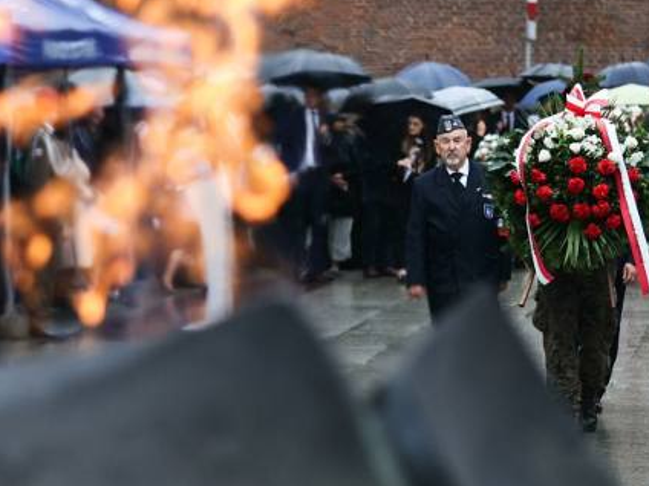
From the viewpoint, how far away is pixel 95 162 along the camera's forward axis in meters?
18.2

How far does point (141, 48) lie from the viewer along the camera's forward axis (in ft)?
58.3

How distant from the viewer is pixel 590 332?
11211 mm

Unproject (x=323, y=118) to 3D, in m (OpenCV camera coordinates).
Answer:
(-0.01, -1.34, 22.18)

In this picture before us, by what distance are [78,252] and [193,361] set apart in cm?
1582

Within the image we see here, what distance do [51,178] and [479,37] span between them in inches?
768

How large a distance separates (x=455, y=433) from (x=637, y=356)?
13.0 meters

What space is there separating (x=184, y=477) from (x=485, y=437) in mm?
453

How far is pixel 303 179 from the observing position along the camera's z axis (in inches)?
841

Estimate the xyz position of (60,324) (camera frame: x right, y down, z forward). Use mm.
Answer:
(-2135, 662, 16677)

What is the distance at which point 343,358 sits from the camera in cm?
1449

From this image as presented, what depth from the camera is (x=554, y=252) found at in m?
11.1

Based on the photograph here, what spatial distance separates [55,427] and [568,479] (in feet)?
2.44

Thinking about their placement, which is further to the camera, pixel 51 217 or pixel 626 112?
pixel 51 217

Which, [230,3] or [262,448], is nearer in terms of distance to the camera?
[262,448]

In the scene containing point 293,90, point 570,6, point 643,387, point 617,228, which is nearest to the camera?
point 617,228

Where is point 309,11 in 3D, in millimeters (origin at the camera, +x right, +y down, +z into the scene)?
(-243, -3877, 34494)

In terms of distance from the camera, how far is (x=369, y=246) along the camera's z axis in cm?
2242

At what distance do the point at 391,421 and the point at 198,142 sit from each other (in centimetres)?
1719

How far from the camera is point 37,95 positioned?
16.7 m

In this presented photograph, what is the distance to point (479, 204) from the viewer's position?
11.6 metres

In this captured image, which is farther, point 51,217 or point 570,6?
point 570,6

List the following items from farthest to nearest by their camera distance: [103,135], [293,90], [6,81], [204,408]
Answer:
1. [293,90]
2. [103,135]
3. [6,81]
4. [204,408]
